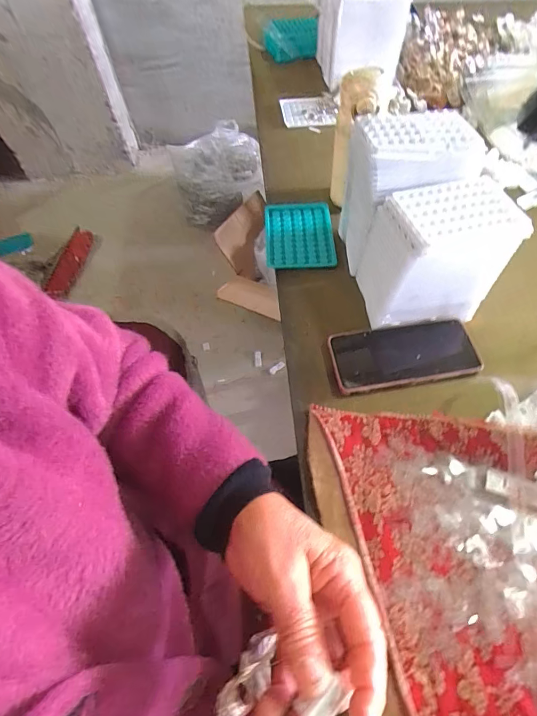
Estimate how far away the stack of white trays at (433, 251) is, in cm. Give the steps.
Edge pixels: (366, 239), (529, 237)
True size ≈ 18.8 cm
Size in the image = sqrt((529 - 366)^2 + (239 - 237)^2) = 163 px
Focal length ≈ 400 px
Distance from the camera = focal length * true size / size in the image = 400 * 18.8 / 163 = 46.1 cm
